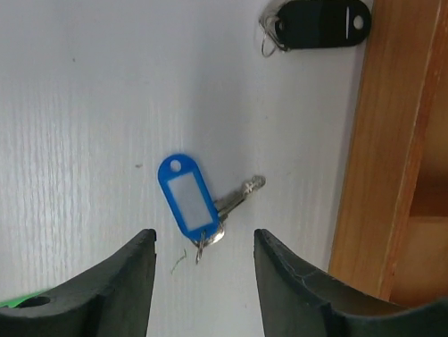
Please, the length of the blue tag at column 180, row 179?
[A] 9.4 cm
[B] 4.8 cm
B
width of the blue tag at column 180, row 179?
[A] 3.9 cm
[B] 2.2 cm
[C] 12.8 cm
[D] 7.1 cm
B
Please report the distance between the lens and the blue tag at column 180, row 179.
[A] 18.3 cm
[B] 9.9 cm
A
